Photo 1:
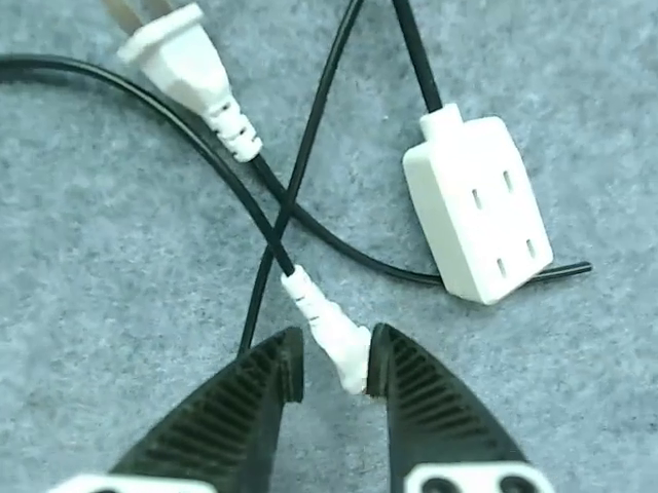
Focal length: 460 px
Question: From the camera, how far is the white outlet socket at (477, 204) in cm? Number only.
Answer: 13.5

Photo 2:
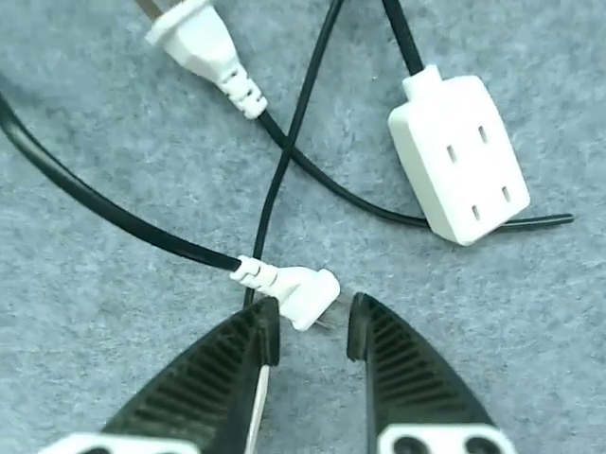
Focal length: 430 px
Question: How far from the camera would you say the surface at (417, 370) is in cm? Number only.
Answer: 9.6

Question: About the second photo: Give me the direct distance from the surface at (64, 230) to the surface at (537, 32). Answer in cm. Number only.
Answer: 18.4

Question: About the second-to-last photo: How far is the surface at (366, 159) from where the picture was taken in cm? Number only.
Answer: 14.4

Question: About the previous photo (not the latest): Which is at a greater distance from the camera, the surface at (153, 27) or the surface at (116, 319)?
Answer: surface at (116, 319)

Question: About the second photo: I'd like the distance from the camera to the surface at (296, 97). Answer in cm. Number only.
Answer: 14.8

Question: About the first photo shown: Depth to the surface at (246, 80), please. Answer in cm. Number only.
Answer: 13.0

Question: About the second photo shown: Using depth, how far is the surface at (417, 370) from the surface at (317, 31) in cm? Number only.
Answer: 11.0

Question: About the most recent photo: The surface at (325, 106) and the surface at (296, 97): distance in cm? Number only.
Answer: 1.0

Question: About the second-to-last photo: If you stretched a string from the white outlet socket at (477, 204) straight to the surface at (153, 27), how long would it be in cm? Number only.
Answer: 9.6

